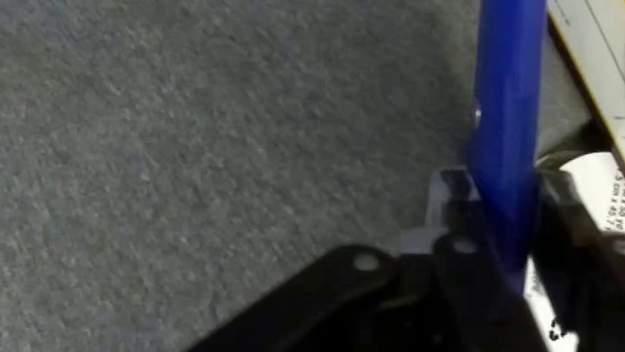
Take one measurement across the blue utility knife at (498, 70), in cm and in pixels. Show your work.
Actual size ~ 1.5 cm
Edges: (476, 69), (539, 73)
Size in the image = sqrt((539 - 476)**2 + (73 - 69)**2) = 63 px
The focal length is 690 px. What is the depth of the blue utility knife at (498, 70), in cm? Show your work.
Distance from the camera = focal length * actual size / size in the image = 690 * 1.5 / 63 = 16.4 cm
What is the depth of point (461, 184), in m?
0.16
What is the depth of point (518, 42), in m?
0.16
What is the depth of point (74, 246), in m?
0.27
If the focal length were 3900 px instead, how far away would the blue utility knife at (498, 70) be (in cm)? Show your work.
Distance from the camera = focal length * actual size / size in the image = 3900 * 1.5 / 63 = 92.9 cm
